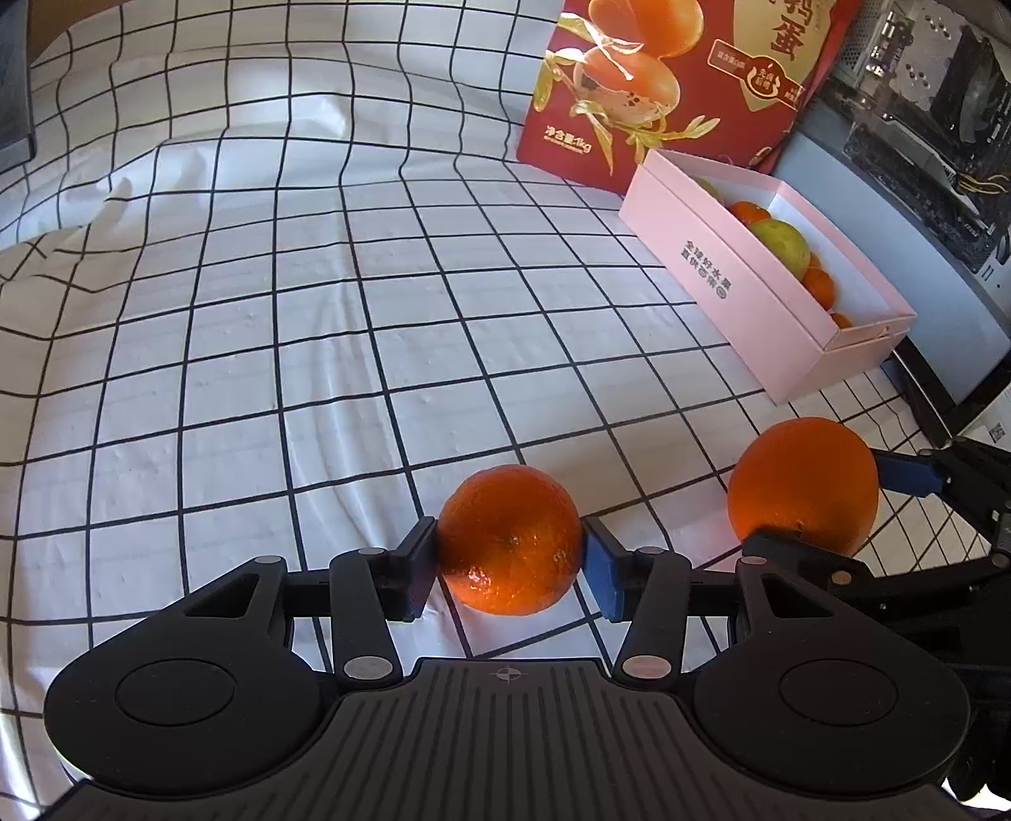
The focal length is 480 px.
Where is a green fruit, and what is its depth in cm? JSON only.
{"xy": [777, 235], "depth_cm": 29.6}
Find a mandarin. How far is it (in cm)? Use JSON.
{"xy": [507, 531], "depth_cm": 12.5}
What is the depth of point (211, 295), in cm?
21.2
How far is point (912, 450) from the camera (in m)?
0.279
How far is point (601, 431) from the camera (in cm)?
21.6
